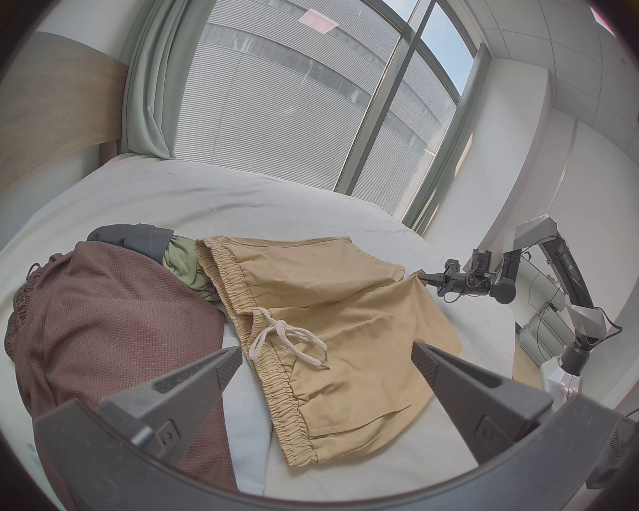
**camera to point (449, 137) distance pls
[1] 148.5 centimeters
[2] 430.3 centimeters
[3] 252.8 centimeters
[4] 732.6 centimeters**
1

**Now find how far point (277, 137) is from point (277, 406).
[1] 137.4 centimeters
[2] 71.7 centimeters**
1

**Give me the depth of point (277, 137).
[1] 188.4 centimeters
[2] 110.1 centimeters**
2

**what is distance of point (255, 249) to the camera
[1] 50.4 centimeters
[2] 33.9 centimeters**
2

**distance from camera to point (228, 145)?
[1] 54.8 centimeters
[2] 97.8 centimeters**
2

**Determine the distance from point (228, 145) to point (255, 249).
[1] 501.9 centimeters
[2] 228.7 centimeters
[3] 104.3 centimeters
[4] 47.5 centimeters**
3

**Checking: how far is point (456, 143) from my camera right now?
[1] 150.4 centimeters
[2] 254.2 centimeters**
1

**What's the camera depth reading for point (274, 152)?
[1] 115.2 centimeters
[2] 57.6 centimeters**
1

